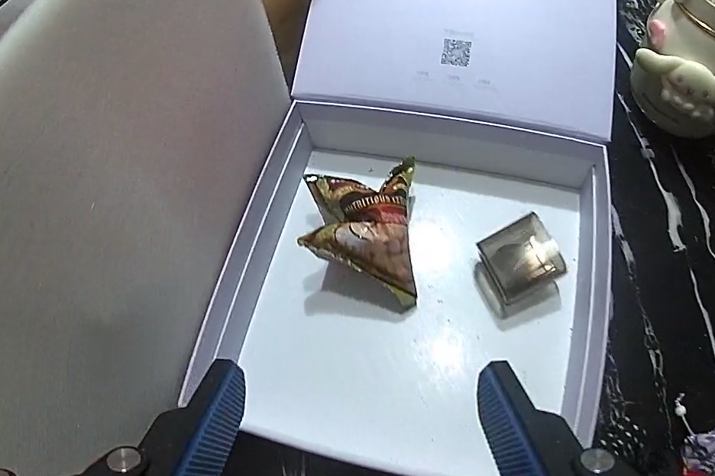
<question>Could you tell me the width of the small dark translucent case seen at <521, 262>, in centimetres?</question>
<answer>5.1</answer>
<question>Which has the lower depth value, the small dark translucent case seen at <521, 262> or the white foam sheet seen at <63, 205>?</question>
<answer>white foam sheet</answer>
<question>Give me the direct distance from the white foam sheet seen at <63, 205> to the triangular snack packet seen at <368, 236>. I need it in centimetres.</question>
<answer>17.6</answer>
